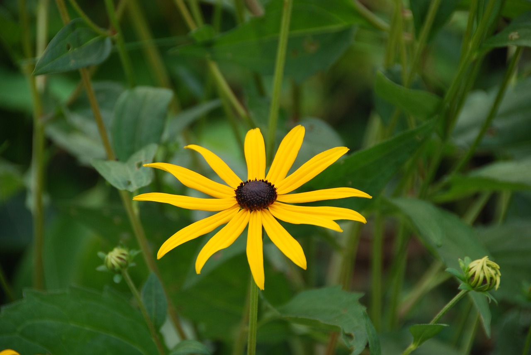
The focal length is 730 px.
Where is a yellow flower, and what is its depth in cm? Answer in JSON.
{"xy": [256, 200], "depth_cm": 25.7}
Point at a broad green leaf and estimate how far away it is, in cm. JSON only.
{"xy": [370, 167], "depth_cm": 28.7}
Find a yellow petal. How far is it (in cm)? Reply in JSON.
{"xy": [188, 201], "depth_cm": 25.4}
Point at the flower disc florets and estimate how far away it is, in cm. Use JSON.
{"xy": [255, 194], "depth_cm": 25.7}
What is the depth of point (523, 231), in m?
0.36
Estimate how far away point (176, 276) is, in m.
0.36
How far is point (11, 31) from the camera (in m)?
0.34
